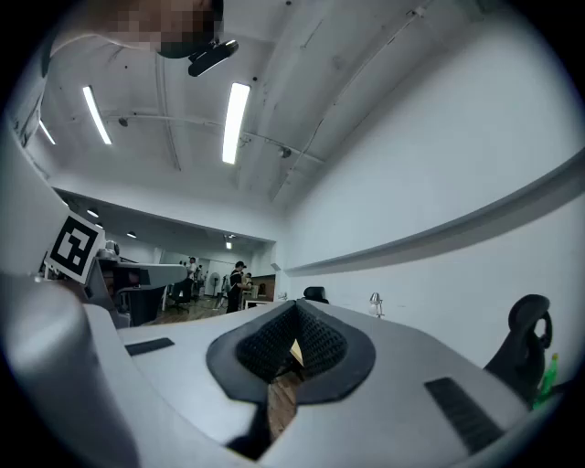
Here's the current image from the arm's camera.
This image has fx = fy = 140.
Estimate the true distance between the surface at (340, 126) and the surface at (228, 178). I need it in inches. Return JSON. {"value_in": 107.9}
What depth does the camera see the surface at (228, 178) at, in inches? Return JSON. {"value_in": 123.4}
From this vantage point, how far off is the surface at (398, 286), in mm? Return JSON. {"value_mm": 928}
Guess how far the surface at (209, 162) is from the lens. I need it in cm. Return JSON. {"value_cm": 264.2}
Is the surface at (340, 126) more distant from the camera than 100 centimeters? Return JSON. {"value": true}
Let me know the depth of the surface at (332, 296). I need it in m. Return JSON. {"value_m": 1.647}
